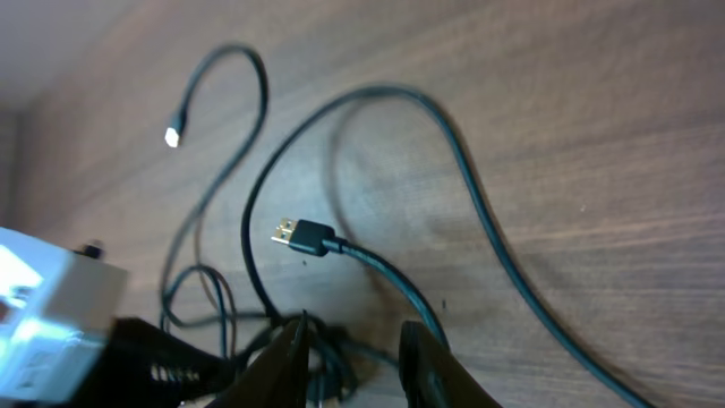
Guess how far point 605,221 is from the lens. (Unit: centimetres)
17.8

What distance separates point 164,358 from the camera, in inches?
7.6

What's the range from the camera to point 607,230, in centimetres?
17.8

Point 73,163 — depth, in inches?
21.9

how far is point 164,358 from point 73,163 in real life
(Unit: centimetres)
51.4

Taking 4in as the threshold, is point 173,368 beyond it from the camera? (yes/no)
yes

